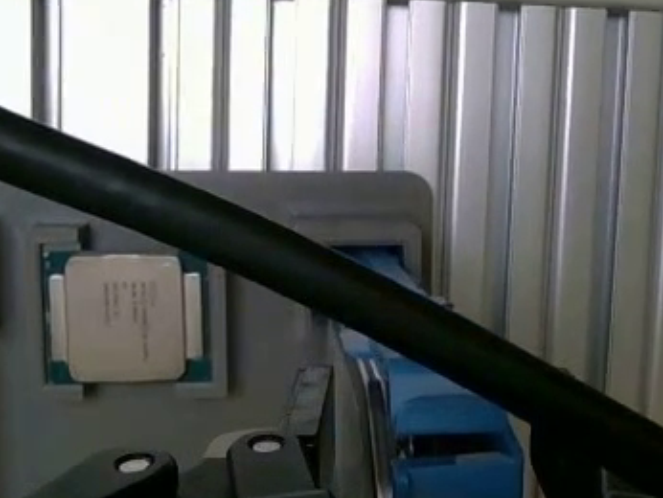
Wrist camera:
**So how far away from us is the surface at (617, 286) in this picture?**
27.5 centimetres

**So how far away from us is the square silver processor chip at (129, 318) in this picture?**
25.0 centimetres

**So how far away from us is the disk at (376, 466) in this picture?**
12.0 centimetres

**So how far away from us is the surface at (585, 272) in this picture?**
27.4 centimetres

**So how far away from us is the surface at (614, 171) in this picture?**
27.1 centimetres

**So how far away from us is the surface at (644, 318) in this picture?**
27.8 centimetres

